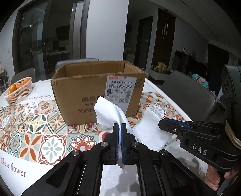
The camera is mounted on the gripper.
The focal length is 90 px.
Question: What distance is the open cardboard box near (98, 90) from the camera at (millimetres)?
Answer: 206 millimetres.

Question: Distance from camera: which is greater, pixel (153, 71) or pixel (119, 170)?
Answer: I think pixel (153, 71).

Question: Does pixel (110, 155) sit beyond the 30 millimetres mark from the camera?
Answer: yes

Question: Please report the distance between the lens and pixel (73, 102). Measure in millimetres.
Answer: 204 millimetres from the camera.

